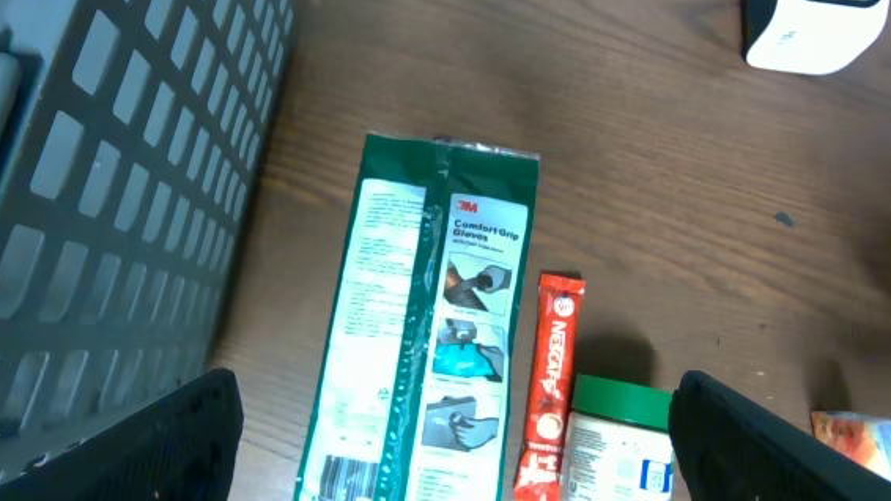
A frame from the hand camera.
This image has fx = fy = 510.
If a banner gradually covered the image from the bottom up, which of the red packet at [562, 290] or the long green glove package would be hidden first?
the long green glove package
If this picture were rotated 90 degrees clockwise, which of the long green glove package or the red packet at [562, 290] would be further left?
the long green glove package
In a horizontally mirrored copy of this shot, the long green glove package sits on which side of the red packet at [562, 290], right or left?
right
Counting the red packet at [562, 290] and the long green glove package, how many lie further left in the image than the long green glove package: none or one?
none
